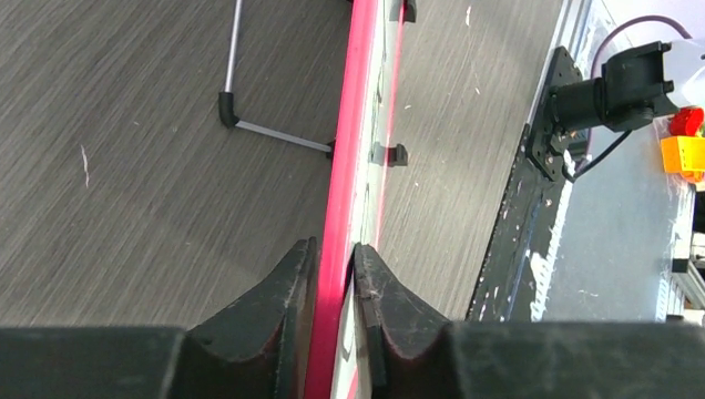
1. From the camera, how far is the point at (683, 91)? (in millimetres) Number only.
520
2. am i right that the point at (548, 296) is further from camera than the point at (451, 331)
Yes.
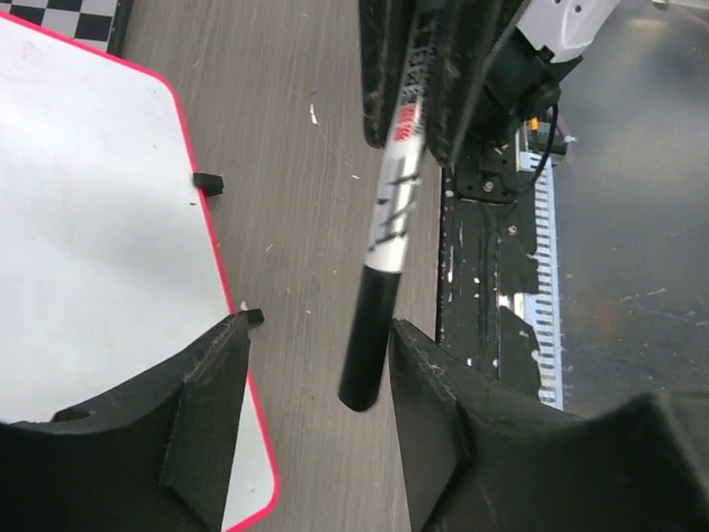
3. From the camera, how far is the point at (523, 402)? (in millimetres) Number only.
82
4. am i right that the point at (223, 405) is further from camera than the point at (271, 503)
No.
